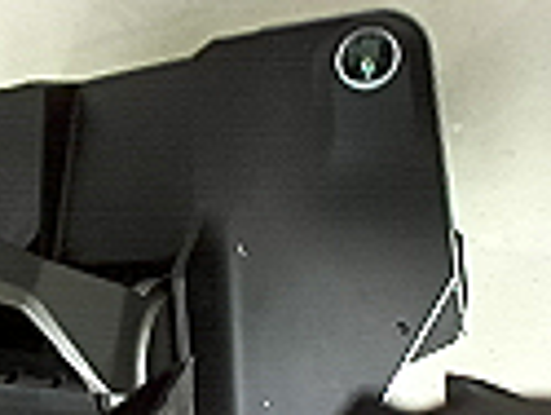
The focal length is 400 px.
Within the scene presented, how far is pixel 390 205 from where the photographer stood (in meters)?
0.349

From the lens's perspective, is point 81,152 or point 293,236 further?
point 81,152

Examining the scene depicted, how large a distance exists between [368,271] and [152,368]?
191mm

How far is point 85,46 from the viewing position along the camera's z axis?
74.7 cm

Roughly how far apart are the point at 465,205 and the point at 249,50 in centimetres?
38.2

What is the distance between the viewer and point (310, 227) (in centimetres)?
35.9

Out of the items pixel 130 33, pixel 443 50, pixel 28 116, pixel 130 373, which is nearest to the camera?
pixel 130 373

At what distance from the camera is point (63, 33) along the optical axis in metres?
0.758

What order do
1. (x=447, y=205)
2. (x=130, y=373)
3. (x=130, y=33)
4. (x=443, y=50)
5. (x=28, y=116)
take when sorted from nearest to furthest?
(x=130, y=373)
(x=447, y=205)
(x=28, y=116)
(x=443, y=50)
(x=130, y=33)

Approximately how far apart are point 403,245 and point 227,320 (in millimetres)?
167

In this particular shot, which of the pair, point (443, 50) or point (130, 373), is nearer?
point (130, 373)

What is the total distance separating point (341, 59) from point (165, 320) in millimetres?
270

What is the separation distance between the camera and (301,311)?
0.353m

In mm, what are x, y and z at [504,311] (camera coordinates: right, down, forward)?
(315, 143, 565)

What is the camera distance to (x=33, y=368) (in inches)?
11.00

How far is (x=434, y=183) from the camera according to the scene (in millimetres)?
342

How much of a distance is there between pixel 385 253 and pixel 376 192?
5.4cm

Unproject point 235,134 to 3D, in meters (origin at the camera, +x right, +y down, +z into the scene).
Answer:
(-0.038, -0.069, 0.378)

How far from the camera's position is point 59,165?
466mm

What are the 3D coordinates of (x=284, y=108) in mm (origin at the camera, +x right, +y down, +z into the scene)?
(8, -93, 372)

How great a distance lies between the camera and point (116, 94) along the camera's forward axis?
1.581 ft

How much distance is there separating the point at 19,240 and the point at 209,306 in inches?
10.00

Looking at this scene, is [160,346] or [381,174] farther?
[381,174]
